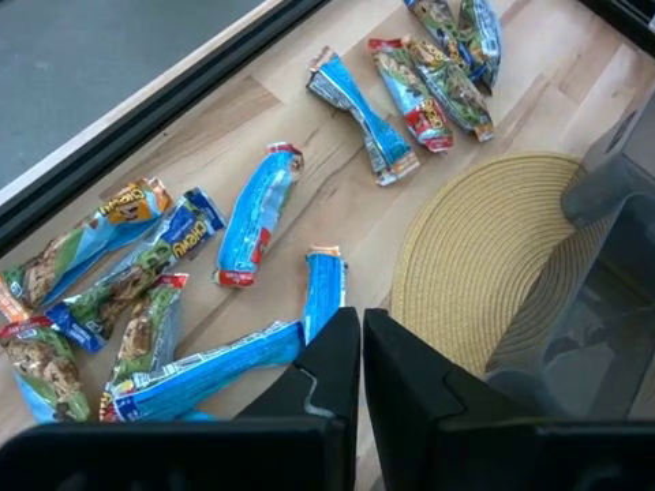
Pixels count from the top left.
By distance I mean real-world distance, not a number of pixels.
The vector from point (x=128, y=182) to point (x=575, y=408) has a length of 402 millimetres.
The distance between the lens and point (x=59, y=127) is 1215 millimetres.
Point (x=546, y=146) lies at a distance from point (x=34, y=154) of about 1255 millimetres.
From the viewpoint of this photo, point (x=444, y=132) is 402 millimetres away.
